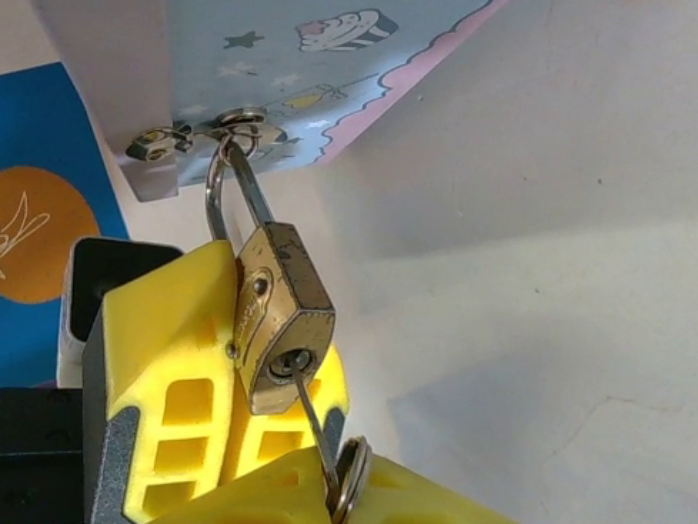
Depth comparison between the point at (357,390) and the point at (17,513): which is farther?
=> The point at (357,390), I'd say.
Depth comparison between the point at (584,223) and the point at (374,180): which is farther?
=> The point at (374,180), I'd say.
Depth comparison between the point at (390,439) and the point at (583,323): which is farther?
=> The point at (390,439), I'd say.
